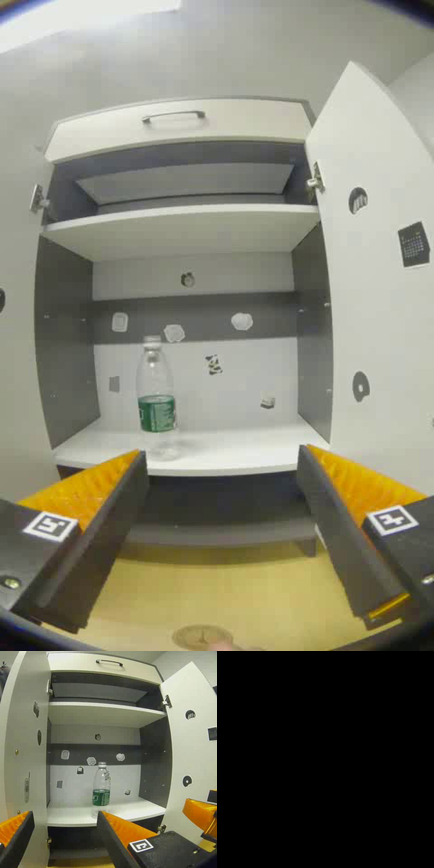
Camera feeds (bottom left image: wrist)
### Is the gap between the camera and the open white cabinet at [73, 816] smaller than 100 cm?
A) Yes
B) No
A

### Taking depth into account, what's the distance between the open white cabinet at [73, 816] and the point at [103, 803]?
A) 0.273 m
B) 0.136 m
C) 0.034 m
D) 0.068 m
B

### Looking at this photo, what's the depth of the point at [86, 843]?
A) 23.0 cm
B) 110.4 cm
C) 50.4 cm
C

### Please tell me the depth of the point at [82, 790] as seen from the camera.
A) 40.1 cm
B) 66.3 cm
B

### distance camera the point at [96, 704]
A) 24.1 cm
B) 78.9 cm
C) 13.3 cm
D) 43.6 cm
D

